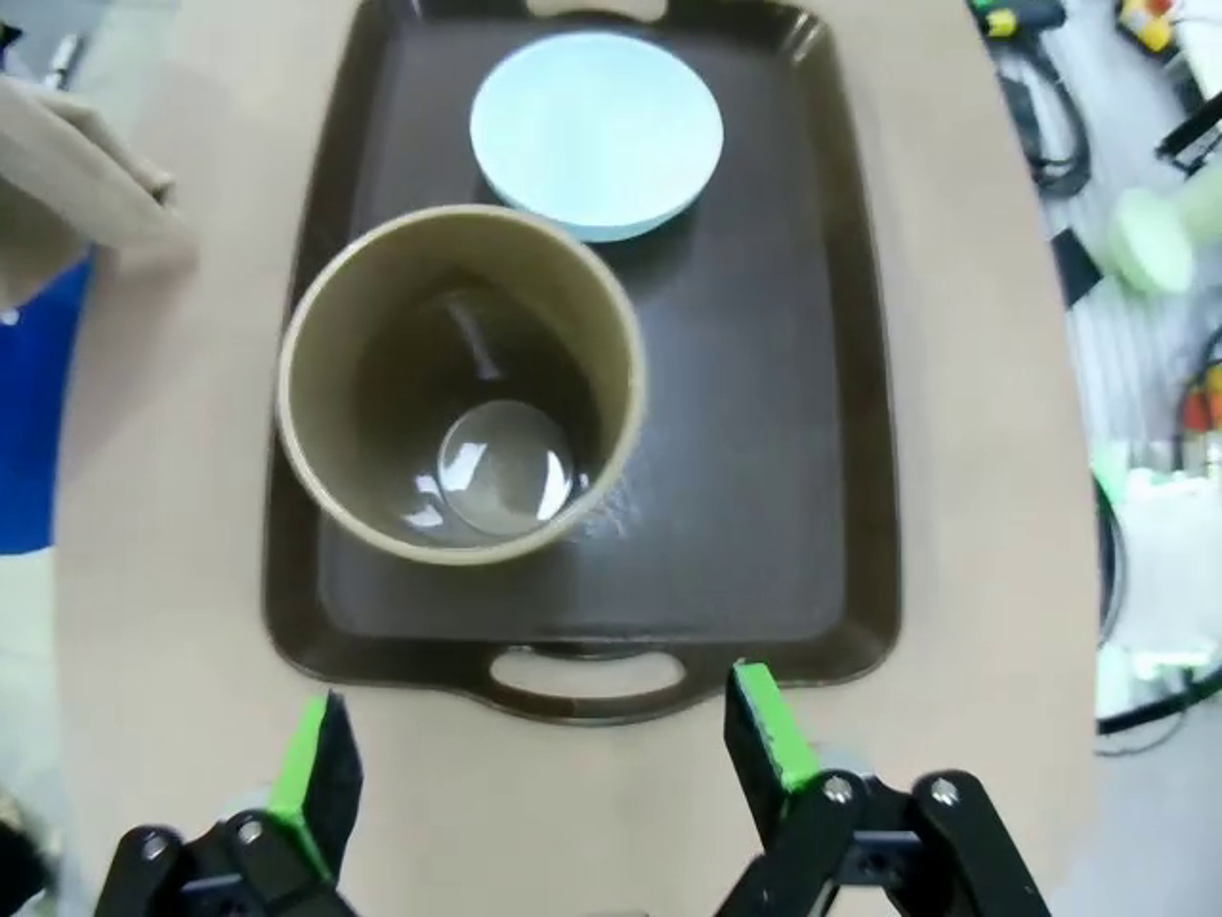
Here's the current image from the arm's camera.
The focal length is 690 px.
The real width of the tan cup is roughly 0.087 meters.
